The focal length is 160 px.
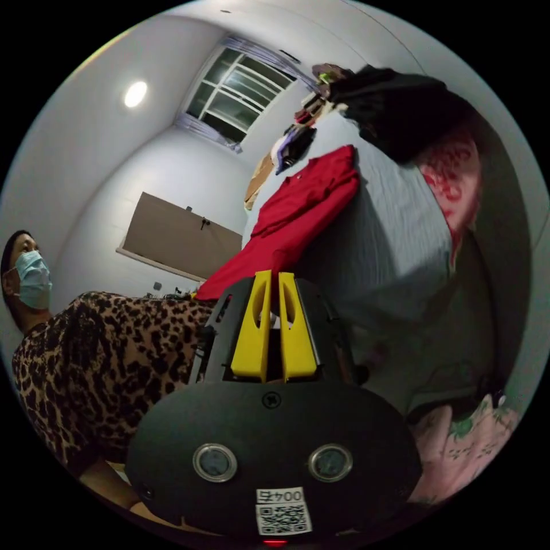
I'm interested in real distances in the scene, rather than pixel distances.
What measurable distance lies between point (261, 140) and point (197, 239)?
2.69m

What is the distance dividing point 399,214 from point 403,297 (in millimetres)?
165

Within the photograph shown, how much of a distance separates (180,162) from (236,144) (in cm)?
136.5

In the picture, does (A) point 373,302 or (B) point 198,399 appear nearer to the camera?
(B) point 198,399

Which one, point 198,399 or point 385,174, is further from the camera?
point 385,174

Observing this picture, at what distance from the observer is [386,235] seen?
0.871ft

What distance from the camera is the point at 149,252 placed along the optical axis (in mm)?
1734

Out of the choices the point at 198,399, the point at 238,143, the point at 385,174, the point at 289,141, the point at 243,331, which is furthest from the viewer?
the point at 238,143

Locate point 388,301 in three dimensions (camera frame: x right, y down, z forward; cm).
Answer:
(20.7, 4.0, 24.8)

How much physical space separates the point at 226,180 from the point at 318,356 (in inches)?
140.94

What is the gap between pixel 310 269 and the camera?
41.1 centimetres

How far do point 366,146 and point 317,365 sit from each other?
24.21 inches

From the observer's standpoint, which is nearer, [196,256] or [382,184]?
[382,184]

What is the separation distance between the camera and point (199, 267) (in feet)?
6.83

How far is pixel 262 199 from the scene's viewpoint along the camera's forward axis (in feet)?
3.03

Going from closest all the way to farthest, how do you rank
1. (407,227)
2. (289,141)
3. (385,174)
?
(407,227) → (385,174) → (289,141)

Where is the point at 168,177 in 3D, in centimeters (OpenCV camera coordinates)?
(-193.6, -181.9, 212.5)

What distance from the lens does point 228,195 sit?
2.77 m

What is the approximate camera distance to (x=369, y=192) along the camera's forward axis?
321mm

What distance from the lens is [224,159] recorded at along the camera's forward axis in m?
2.85

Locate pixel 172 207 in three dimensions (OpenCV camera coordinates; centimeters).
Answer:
(-136.1, -93.9, 170.5)

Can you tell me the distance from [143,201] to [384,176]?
2.41 m

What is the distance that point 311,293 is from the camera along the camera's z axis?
96 mm
